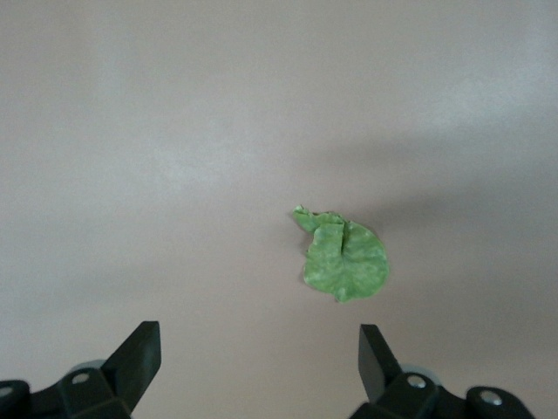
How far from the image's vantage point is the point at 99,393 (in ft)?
0.317

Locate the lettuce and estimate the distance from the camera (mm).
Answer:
(344, 257), 432 mm

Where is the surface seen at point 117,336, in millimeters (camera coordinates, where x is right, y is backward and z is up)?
(-233, -475, -174)

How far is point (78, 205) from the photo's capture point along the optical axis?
446 mm

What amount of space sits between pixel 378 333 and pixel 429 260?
1.082 ft

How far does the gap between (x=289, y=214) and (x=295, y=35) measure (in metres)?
0.215

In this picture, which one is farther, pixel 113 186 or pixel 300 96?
pixel 113 186

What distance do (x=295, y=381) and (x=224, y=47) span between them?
449mm

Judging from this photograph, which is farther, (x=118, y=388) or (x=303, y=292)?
(x=303, y=292)

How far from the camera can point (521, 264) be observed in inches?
16.86

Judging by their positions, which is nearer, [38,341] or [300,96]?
[300,96]

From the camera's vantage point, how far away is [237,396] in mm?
480

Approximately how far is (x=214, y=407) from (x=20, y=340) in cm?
29.6

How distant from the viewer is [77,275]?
0.463 m

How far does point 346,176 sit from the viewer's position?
1.385 ft

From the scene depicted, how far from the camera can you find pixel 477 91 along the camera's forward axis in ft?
1.305

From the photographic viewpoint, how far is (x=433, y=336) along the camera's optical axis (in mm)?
450

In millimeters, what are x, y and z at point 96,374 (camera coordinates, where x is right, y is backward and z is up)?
(-60, -108, -52)
